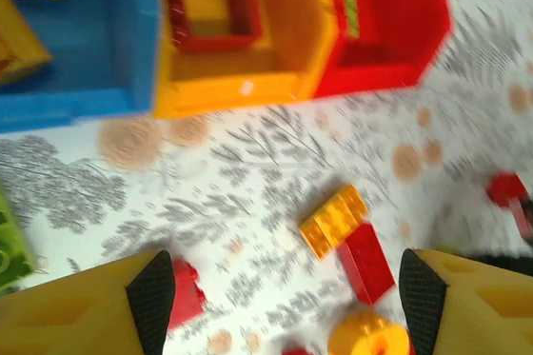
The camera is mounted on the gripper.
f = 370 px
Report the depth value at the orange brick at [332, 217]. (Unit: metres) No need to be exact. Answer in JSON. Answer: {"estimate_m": 0.30}
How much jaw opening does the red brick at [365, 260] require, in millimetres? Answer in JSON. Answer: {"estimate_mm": 36}
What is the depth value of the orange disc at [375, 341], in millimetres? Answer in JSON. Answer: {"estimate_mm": 298}
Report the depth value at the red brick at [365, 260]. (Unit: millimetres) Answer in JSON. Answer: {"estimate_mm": 313}
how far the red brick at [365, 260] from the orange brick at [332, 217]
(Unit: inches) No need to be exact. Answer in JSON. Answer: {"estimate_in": 2}
